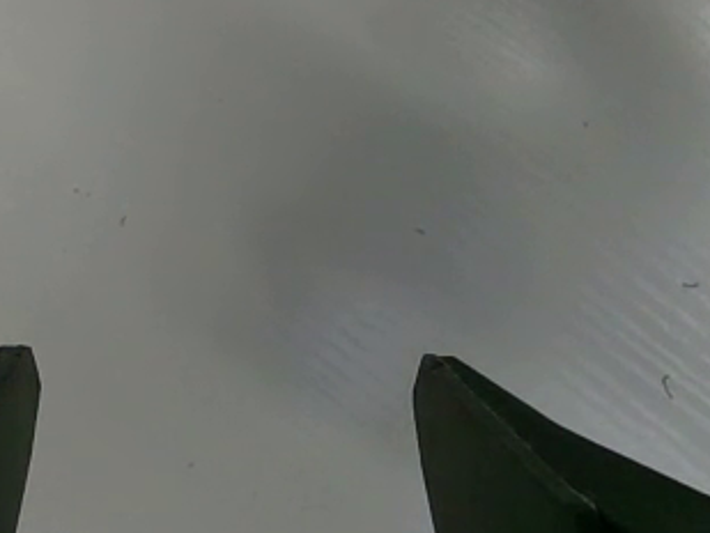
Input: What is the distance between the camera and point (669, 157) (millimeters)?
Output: 230 mm or so.
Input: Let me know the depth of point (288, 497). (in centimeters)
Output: 28.3 cm, roughly.
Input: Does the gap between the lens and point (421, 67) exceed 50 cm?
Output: No.
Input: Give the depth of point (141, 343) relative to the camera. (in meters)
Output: About 0.283 m.
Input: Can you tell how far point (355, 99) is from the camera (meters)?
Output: Estimated at 0.246 m.
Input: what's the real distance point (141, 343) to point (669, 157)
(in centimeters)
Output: Roughly 16.2 cm.
